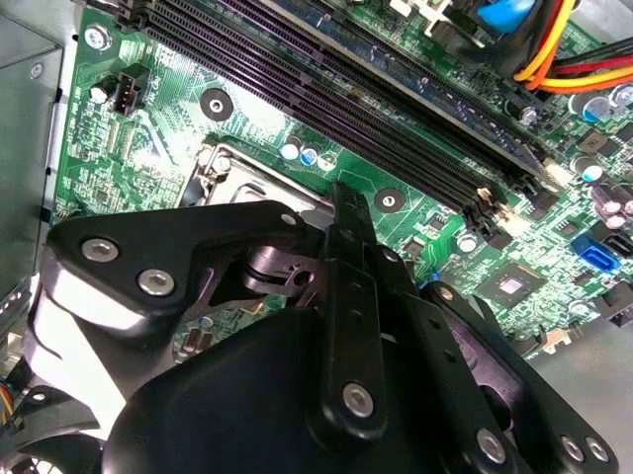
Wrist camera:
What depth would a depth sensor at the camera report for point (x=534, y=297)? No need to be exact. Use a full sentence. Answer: Point (x=534, y=297) lies at roughly 0.18 metres from the camera.
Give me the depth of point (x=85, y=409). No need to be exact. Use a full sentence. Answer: Point (x=85, y=409) lies at roughly 0.17 metres from the camera.
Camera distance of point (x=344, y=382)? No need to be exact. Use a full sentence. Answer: From the viewpoint of this photo, point (x=344, y=382) is 0.07 metres away.
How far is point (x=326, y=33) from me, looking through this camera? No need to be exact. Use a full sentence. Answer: As far as I can tell, point (x=326, y=33) is 0.10 metres from the camera.
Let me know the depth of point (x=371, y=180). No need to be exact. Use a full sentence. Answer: Point (x=371, y=180) appears at a camera distance of 0.15 metres.
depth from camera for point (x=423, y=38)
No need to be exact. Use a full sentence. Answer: From where the picture was taken, point (x=423, y=38) is about 0.12 metres away.
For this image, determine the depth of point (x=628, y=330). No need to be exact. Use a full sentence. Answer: The image puts point (x=628, y=330) at a depth of 0.18 metres.
